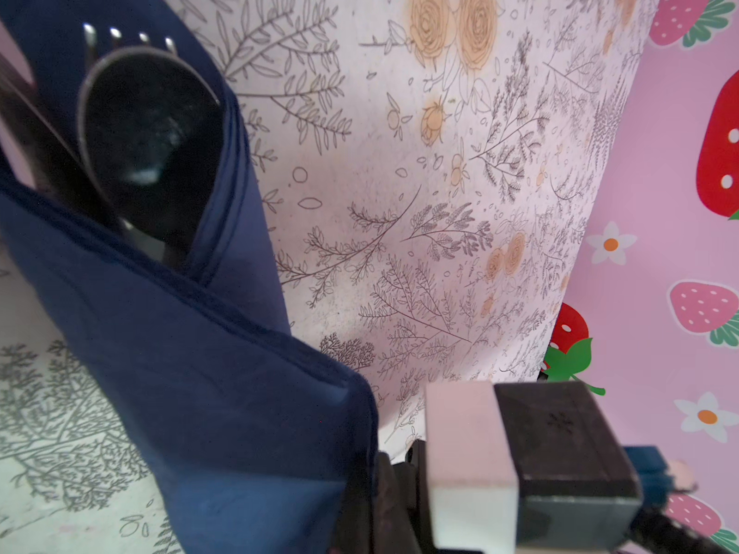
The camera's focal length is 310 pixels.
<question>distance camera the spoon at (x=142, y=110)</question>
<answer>about 7.7cm</answer>
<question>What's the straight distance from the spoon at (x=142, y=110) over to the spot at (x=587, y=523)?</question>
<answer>about 13.8cm</answer>
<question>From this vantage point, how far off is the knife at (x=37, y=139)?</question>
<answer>about 7.0cm</answer>
